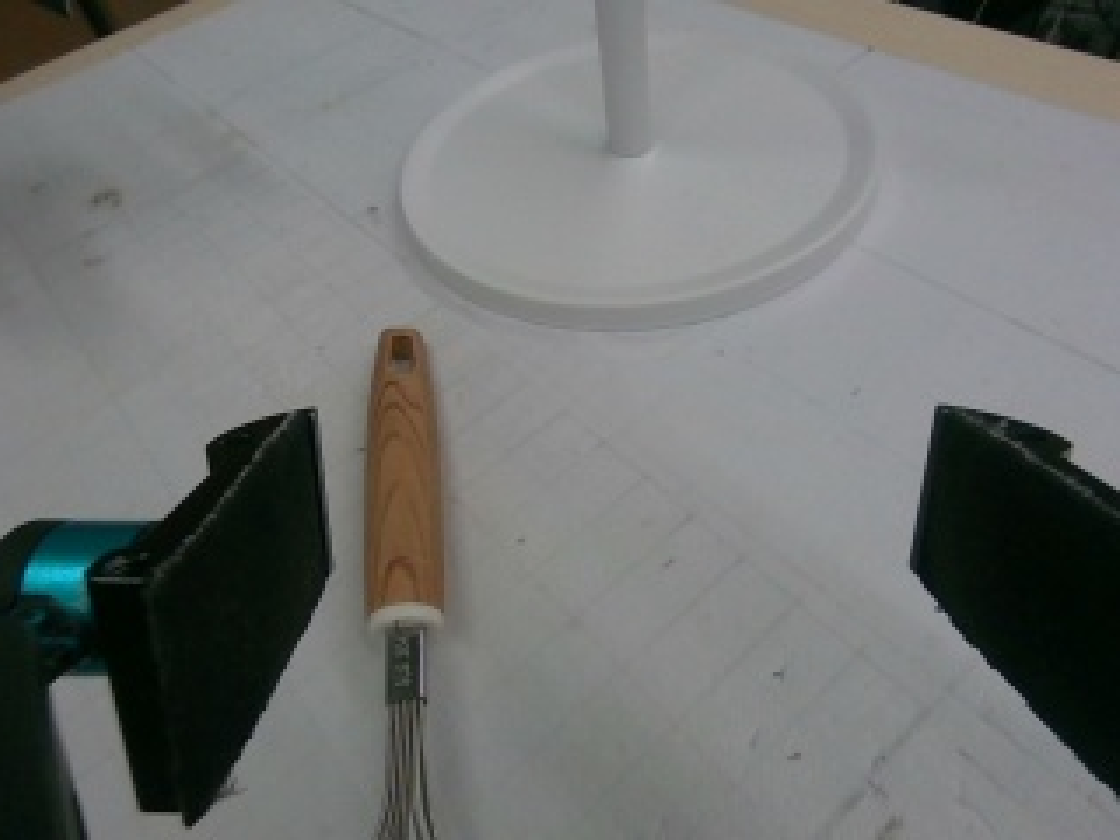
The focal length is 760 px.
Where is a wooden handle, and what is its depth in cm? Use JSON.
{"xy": [404, 516], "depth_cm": 21.4}
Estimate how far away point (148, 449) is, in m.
0.272
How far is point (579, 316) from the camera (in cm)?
27.1
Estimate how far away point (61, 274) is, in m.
0.356
